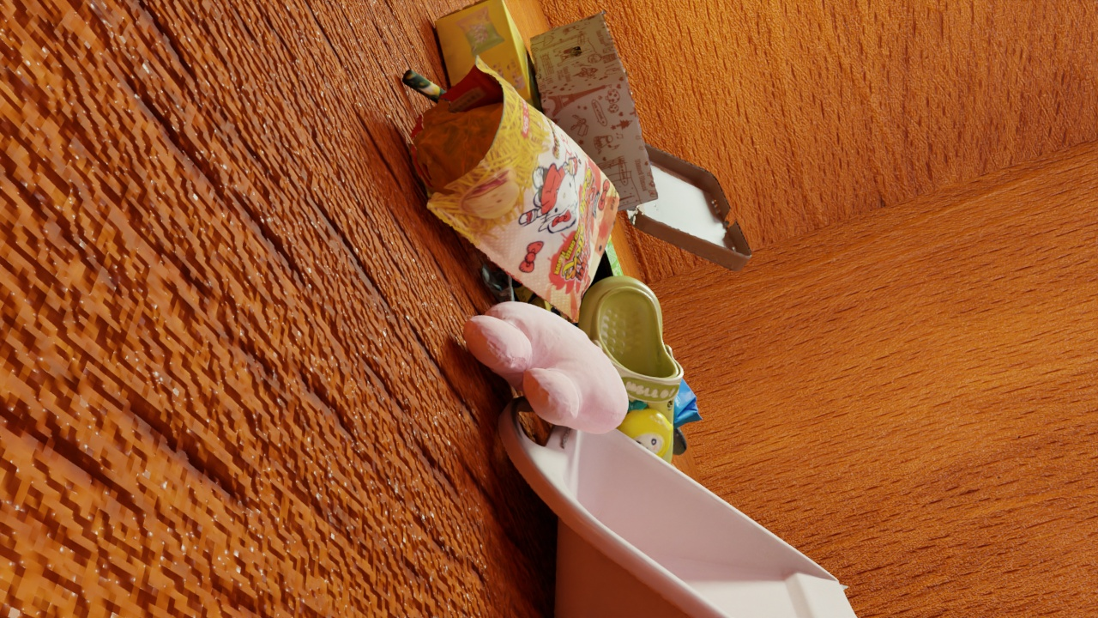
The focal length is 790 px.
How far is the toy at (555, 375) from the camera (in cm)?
52.5
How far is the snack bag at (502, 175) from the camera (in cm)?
57.2
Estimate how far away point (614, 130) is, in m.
0.714
